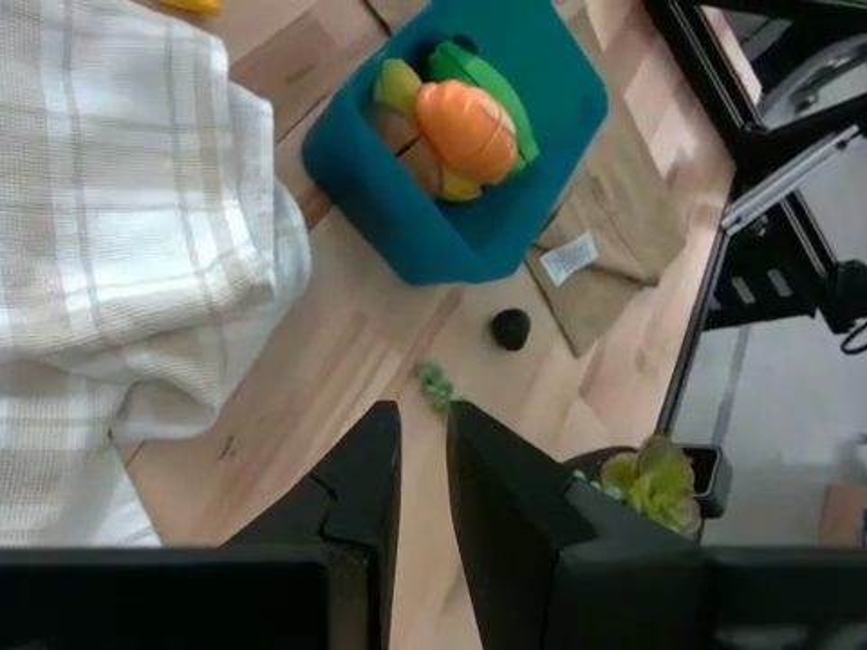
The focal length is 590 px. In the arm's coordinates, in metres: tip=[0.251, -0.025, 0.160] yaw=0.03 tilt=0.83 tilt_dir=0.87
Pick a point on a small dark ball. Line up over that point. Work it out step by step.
Small dark ball: at (510, 325)
Spot straight below the gripper: (160, 455)
Offset right in the image ≈ 0.208 m
Offset up in the image ≈ 0.083 m
Image right, in the arm's axes = (cos(yaw), sin(yaw)) = (cos(0.03), sin(0.03)) = (1.000, 0.030)
Image up, in the arm's axes = (-sin(yaw), cos(yaw)) = (-0.030, 1.000)
Move = offset right × image right + offset up × image up = 0.208 × (1.000, 0.030) + 0.083 × (-0.030, 1.000) = (0.206, 0.089) m
Goal = tip + move = (0.251, -0.025) + (0.206, 0.089) = (0.457, 0.064) m
Distance to move = √(0.206² + 0.089²) = 0.224 m
Lined up before the move (within 0.02 m)? 0.224 ≥ 0.02, so no
